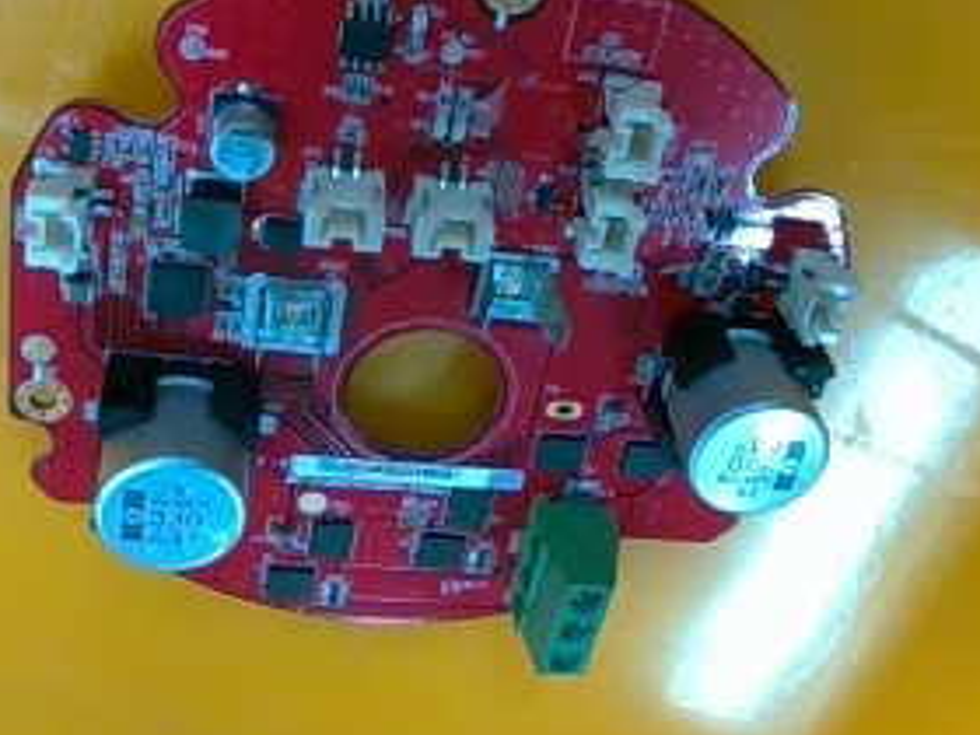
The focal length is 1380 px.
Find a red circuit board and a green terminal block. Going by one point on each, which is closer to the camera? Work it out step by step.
Red circuit board: pixel (446, 85), depth ≈ 13.8 cm
Green terminal block: pixel (565, 582), depth ≈ 16.0 cm
Depths: 13.8 < 16.0
Closer to the camera: red circuit board
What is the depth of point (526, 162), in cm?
14.4
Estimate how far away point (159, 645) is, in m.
0.178
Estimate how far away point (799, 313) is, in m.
0.153
